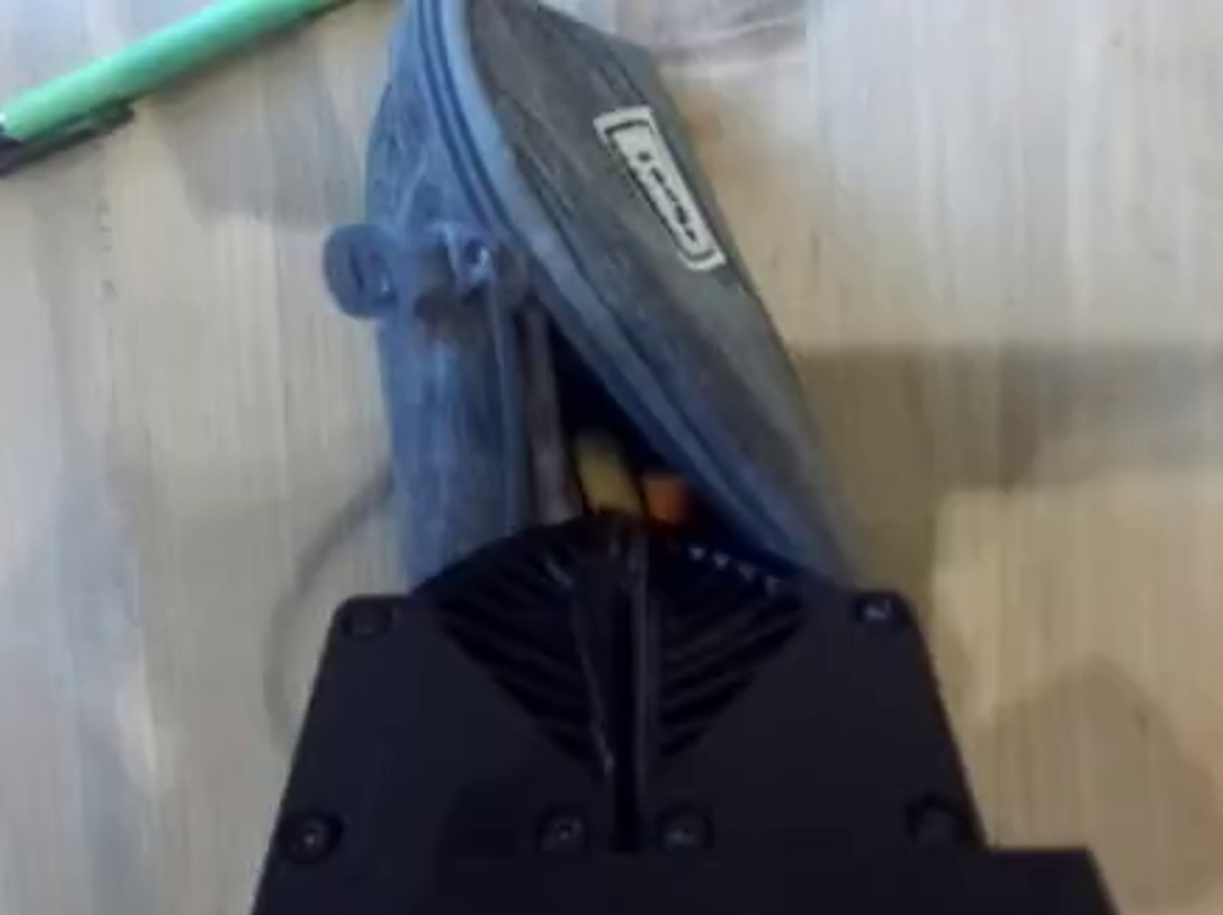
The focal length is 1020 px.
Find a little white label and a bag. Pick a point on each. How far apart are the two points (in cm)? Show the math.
Little white label: pixel (625, 127), depth ≈ 20.3 cm
Bag: pixel (538, 264), depth ≈ 18.4 cm
Offset in the image plane ≈ 3.5 cm
Depth offset = 20.3 − 18.4 = 1.9 cm
Total distance = √(offset in the image plane² + depth offset²) = √(3.5² + 1.9²) = 4.0 cm
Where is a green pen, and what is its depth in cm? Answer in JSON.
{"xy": [79, 107], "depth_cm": 26.6}
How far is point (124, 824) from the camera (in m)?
0.288
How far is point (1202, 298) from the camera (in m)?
0.245
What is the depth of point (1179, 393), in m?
0.247
